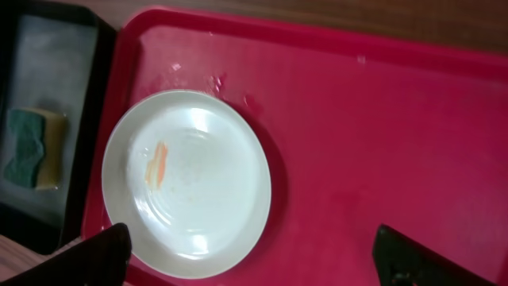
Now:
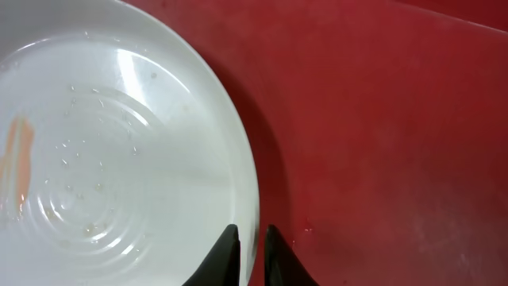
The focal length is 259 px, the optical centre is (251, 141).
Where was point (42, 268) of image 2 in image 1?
[225, 216]
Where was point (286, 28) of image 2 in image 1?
[346, 84]
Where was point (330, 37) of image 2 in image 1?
[371, 87]
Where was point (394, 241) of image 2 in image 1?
[415, 193]
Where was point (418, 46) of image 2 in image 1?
[421, 88]
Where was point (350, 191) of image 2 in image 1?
[388, 168]
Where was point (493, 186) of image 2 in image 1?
[471, 160]
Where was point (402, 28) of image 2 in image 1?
[411, 79]
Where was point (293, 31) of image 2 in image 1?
[350, 85]
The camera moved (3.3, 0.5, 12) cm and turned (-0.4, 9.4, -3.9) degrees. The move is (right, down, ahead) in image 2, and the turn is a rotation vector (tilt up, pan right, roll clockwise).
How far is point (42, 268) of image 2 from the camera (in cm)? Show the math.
Match in image 1: (225, 216)
Lens distortion: small
With the camera's turn undone = (225, 216) rotated by (0.4, -9.4, 3.9) degrees = (176, 213)
Shift in x = 176 - 42 = 134 px
Pixels from centre = 176 - 251 = -75 px
Depth = (focal length * move right - pixels from centre * move ahead) / shift = (259 * 3.3 - (-75) * 12) / 134 = (854.7 - (-900)) / 134 = 1754.7 / 134 = 13.1 cm
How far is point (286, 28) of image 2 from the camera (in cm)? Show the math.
Match in image 1: (346, 84)
Lens distortion: small
With the camera's turn undone = (346, 84) rotated by (0.4, -9.4, 3.9) degrees = (304, 90)
Shift in y = 90 - 28 = 62 px
Pixels from centre = 90 - 141 = -51 px
Depth = (focal length * move down - pixels from centre * move ahead) / shift = (259 * 0.5 - (-51) * 12) / 62 = (129.5 - (-612)) / 62 = 741.5 / 62 = 12.0 cm
